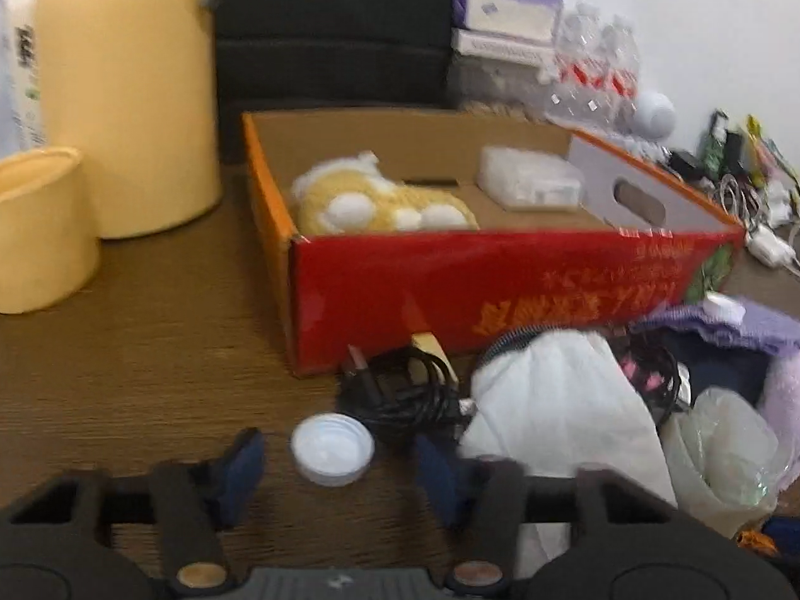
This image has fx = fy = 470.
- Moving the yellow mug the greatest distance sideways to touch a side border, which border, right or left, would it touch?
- right
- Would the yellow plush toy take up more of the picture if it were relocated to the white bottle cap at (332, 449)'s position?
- yes
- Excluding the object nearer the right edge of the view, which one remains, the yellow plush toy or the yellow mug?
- the yellow mug
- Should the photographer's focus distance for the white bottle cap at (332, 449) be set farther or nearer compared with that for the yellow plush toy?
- nearer
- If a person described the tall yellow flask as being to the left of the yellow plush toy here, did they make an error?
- no
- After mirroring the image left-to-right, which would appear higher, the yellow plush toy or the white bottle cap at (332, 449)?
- the yellow plush toy
